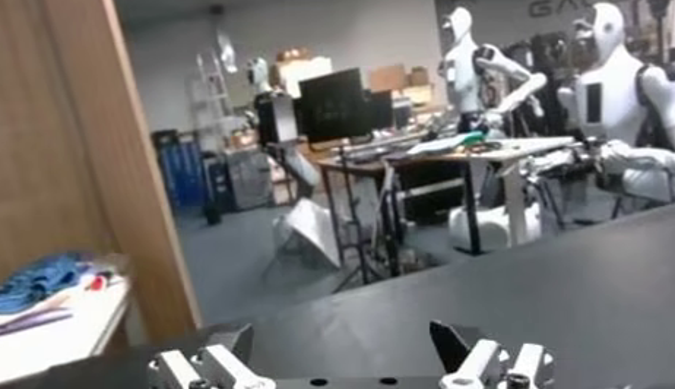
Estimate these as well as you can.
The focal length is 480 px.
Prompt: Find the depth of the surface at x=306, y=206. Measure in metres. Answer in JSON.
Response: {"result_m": 3.578}

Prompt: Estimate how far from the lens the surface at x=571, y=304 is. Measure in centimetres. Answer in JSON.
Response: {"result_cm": 55.4}

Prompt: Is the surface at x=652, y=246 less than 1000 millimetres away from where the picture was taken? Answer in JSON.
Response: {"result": true}

